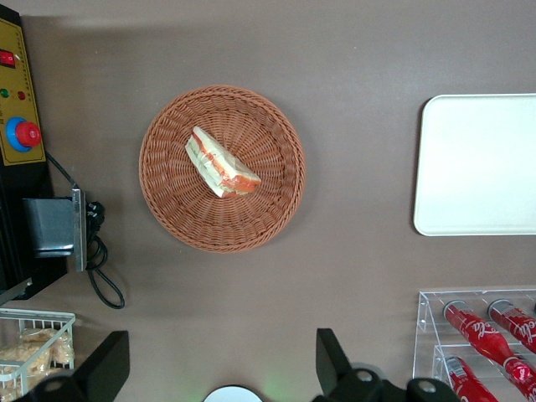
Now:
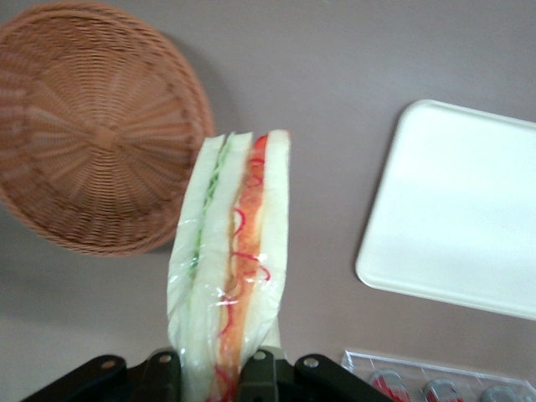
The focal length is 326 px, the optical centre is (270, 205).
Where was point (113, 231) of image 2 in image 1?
[240, 233]
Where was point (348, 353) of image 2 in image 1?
[422, 293]
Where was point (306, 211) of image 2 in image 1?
[369, 191]
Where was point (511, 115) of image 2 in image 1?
[500, 91]
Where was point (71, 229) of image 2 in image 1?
[211, 237]
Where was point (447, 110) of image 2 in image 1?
[454, 98]
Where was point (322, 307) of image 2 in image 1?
[395, 261]
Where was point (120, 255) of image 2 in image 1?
[249, 248]
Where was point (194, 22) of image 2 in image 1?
[270, 80]
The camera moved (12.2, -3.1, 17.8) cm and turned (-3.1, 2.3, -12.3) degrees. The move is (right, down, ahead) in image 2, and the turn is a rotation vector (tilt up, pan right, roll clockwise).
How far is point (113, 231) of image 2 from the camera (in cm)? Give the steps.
Same point in image 1: (240, 233)
Lens distortion: small
Corrected for the turn = (240, 233) rotated by (3.1, -2.3, 12.3) degrees = (224, 207)
Disparity in x = 224 - 113 = 111 px
Pixels from centre = 224 - 270 = -46 px
Depth = (focal length × move right - pixels from centre × move ahead) / disparity = (326 × 12.2 - (-46) × 17.8) / 111 = (3977.2 - (-818.8)) / 111 = 4796 / 111 = 43.2 cm
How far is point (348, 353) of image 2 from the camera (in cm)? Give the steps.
Same point in image 1: (422, 293)
Lens distortion: small
Corrected for the turn = (422, 293) rotated by (3.1, -2.3, 12.3) degrees = (385, 301)
Disparity in y = 301 - 353 = -52 px
Pixels from centre = 301 - 205 = 96 px
Depth = (focal length × move down - pixels from centre × move ahead) / disparity = (326 × (-3.1) - 96 × 17.8) / (-52) = (-1010.6 - 1708.8) / (-52) = -2719.4 / (-52) = 52.3 cm
